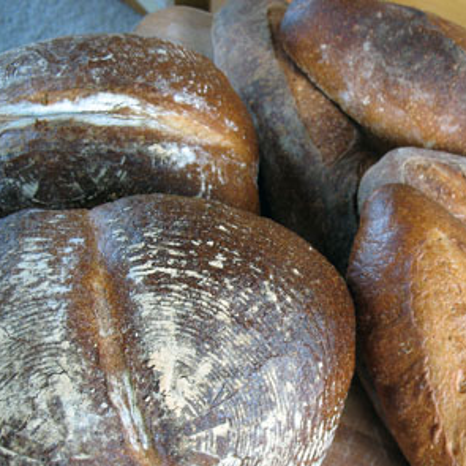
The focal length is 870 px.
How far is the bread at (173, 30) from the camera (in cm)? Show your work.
Edges: (134, 28), (212, 54)
True size ~ 5.9 cm
Size in the image = sqrt((212 - 134)**2 + (54 - 28)**2) = 82 px
Depth = focal length * true size / size in the image = 870 * 5.9 / 82 = 62.6 cm
